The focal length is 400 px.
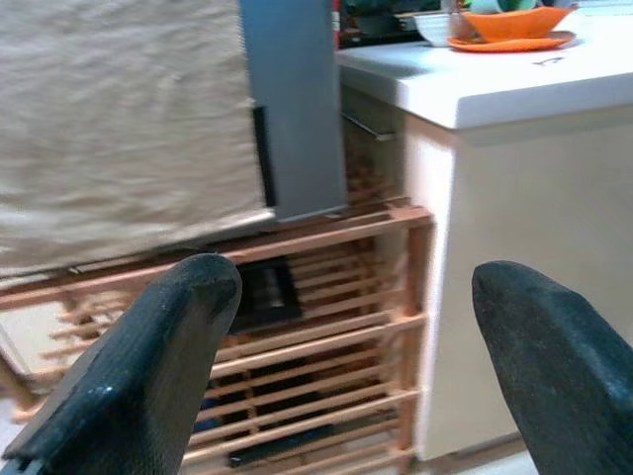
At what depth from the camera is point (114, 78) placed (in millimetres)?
386

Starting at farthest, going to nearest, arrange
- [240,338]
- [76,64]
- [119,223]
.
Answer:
[240,338] > [119,223] > [76,64]

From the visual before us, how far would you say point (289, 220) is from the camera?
0.519 m

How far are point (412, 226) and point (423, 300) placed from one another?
13.7cm

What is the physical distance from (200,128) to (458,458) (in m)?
0.871

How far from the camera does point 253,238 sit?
20.95 inches

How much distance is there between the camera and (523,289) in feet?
0.261

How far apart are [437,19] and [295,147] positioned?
0.526 m

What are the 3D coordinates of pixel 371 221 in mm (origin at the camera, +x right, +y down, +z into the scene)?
(72, -22, 556)

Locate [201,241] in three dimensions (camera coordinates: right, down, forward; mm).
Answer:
(-144, 6, 494)

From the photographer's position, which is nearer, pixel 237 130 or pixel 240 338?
pixel 237 130

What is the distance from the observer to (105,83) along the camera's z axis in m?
0.386

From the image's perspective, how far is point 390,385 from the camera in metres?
0.745

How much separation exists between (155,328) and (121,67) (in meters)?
0.398

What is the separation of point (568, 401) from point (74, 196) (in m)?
0.477

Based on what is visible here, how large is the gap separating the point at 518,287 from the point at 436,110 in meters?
0.422

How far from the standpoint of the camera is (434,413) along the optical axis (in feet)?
2.528

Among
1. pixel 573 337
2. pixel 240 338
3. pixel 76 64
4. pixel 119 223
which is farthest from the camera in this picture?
pixel 240 338

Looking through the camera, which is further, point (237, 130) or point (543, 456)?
point (237, 130)

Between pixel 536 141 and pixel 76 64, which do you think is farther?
pixel 536 141

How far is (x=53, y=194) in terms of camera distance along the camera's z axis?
0.422 m

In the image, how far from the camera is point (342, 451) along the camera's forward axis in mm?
867

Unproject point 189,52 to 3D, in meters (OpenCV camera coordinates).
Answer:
(-0.127, -0.181, 0.393)
